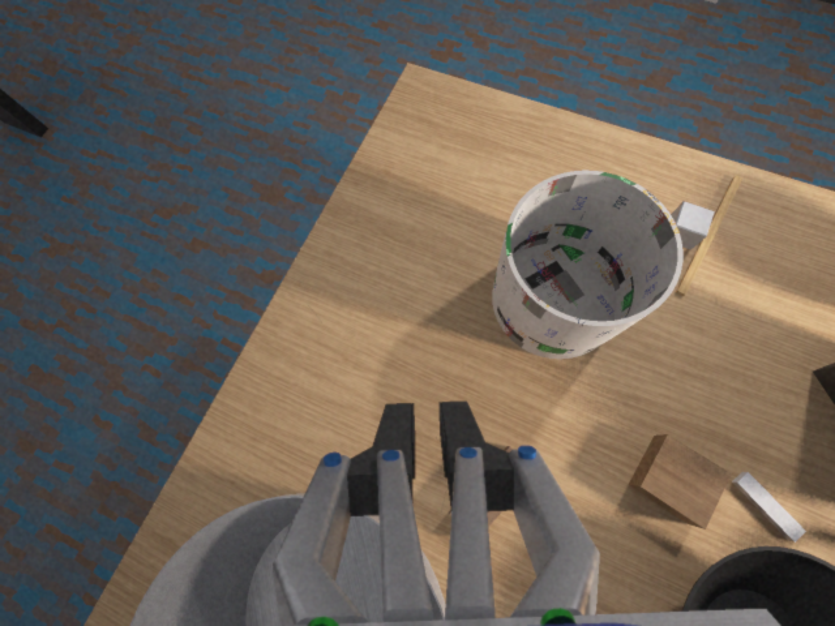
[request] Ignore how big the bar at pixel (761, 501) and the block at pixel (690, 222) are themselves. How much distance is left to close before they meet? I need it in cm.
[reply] 22.4
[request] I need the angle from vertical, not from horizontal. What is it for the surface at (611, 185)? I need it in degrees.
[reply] 1
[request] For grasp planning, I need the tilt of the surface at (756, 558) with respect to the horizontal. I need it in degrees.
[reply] 56
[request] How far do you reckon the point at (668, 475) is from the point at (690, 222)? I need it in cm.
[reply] 25.1
